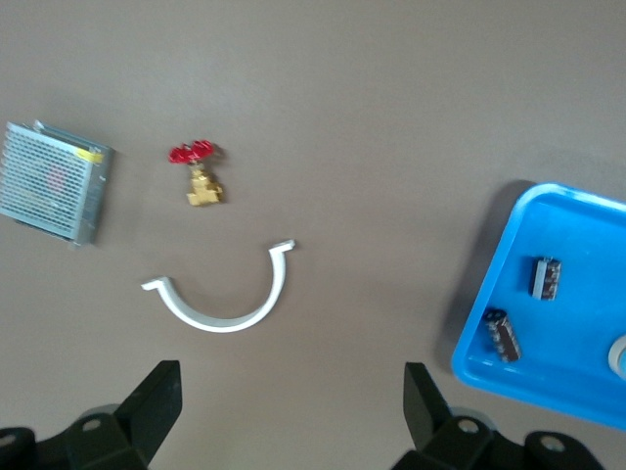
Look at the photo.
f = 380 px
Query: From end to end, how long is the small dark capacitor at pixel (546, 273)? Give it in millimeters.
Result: It's about 48 mm long.
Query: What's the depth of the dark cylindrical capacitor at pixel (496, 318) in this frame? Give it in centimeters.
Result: The camera is 46.1 cm from the dark cylindrical capacitor at pixel (496, 318).
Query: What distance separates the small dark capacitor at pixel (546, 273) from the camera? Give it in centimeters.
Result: About 43.9 cm from the camera.
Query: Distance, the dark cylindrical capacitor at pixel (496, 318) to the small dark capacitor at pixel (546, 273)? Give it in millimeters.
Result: 78 mm or so.
